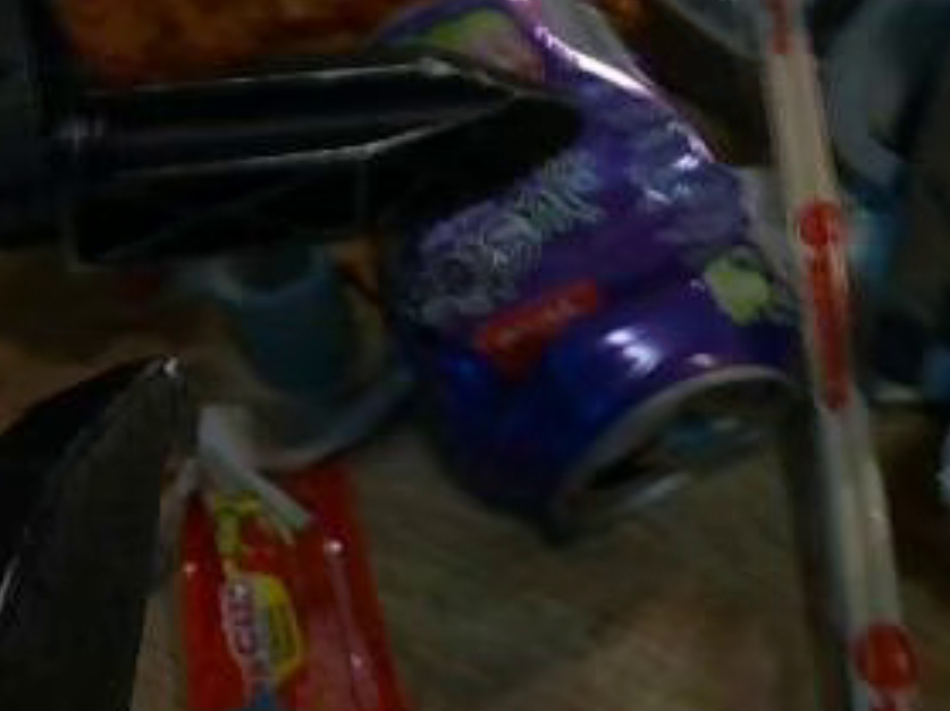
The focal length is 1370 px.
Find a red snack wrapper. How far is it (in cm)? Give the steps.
Position in the image: (277, 610)
Edge pixels: (185, 652), (377, 604)
Size in the image = √((377 - 185)² + (652 - 604)²) = 198 px
Physical size ≈ 3.7 cm
Depth = focal length · physical size / size in the image = 1370 · 3.7 / 198 = 25.6 cm
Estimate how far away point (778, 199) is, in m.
0.28
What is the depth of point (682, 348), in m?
0.23
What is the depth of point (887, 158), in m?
0.28
